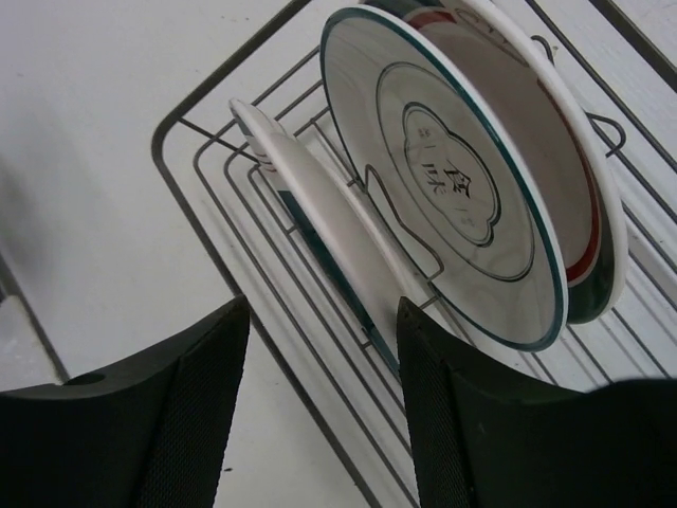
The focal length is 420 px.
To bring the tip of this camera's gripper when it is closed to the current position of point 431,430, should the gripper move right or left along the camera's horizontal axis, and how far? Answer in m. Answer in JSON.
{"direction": "right", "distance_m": 0.027}

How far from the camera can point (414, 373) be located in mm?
111

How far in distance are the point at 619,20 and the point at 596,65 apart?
0.111ft

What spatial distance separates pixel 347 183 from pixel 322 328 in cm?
12.4

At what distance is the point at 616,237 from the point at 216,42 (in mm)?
371

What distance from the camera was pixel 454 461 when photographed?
0.240ft

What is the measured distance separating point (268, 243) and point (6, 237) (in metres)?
0.308

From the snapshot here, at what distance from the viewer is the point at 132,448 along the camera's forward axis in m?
0.066

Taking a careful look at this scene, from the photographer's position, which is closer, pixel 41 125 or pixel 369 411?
pixel 369 411

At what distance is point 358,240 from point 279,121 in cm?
24.8

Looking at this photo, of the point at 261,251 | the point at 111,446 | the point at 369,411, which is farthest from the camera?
the point at 261,251

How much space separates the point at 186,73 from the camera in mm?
390

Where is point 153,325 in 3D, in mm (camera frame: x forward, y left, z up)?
(394, 177, -62)

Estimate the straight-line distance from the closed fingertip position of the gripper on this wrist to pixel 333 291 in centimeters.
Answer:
20.2

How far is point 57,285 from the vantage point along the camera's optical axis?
0.425 meters

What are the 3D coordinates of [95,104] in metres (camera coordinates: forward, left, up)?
(0.416, 0.247, 0.158)

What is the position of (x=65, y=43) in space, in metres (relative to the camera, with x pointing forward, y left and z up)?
(0.427, 0.285, 0.225)

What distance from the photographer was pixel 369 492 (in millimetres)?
341

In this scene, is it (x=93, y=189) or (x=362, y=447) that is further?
(x=93, y=189)

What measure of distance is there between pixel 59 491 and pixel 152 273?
14.54 inches

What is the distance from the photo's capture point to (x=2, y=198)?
0.447m

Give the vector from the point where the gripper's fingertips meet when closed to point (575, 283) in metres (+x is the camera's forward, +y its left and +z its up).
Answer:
(0.041, -0.116, 0.006)

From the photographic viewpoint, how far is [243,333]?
0.461 feet

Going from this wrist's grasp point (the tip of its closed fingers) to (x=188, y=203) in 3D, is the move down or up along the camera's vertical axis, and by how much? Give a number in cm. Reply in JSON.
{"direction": "up", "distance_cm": 6.9}

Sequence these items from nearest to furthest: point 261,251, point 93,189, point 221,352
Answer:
point 221,352 → point 261,251 → point 93,189

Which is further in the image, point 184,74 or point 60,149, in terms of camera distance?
point 60,149

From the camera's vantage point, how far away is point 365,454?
0.342 meters
